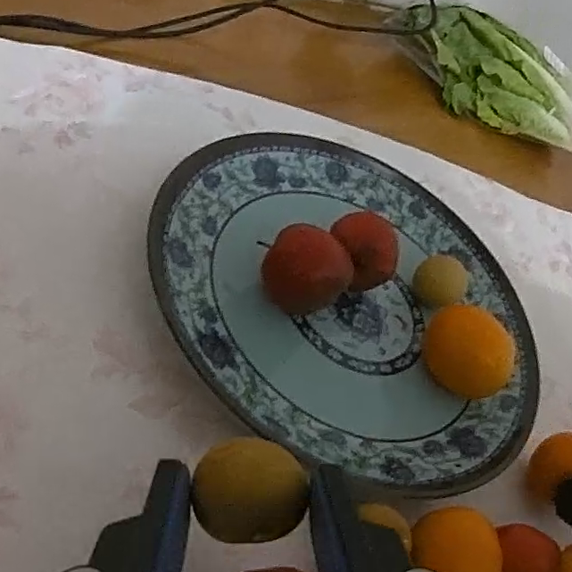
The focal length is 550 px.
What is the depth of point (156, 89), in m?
0.271
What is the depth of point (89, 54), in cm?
27.1
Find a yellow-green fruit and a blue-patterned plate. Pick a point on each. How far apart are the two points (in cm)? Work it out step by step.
Yellow-green fruit: at (249, 486), depth: about 10.9 cm
Blue-patterned plate: at (338, 386), depth: about 19.2 cm
Offset across the image: about 3.5 cm
Depth offset = 19.2 - 10.9 = 8.3 cm
Distance = sqrt(offset across the image^2 + depth offset^2) = sqrt(3.5^2 + 8.3^2) = 9.0 cm
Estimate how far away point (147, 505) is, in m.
0.100
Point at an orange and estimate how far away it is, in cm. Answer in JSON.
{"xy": [468, 350], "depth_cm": 19.4}
